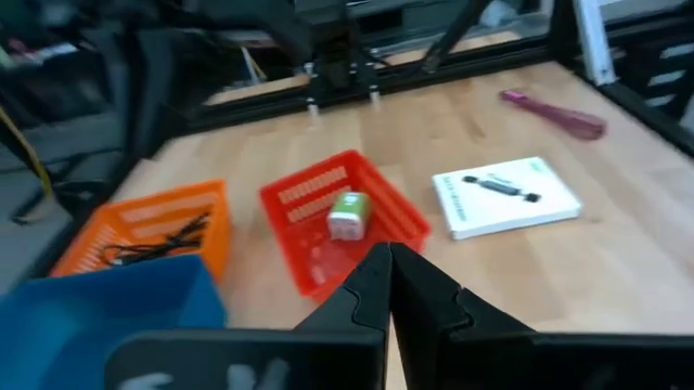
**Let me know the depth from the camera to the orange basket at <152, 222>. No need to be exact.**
The camera sees the orange basket at <152, 222> at a depth of 42 cm.

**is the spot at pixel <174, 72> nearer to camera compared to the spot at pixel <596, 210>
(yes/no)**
yes

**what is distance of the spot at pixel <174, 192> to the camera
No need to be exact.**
As far as I can tell, the spot at pixel <174, 192> is 40 cm from the camera.

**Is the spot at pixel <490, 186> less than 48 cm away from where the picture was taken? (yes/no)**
yes

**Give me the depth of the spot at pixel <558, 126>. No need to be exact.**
Looking through the camera, the spot at pixel <558, 126> is about 44 cm away.

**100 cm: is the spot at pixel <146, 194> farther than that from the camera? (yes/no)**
no

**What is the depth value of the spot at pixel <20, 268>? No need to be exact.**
The depth of the spot at pixel <20, 268> is 185 cm.

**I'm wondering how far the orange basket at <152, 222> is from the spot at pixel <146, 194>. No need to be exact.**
The Euclidean distance from the spot at pixel <146, 194> to the orange basket at <152, 222> measures 12 cm.

